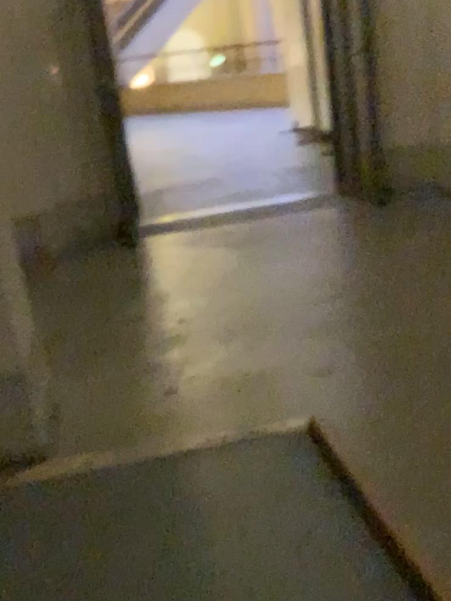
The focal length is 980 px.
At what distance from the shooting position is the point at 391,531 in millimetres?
2370

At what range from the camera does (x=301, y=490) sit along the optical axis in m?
2.76

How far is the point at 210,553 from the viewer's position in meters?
2.44

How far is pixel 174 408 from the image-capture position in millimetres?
3685

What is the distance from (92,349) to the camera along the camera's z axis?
449cm

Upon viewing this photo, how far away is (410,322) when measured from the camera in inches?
168

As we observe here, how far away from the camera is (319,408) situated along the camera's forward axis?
3492 mm

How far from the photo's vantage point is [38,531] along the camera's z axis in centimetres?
275

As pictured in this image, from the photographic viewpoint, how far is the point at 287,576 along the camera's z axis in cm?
226
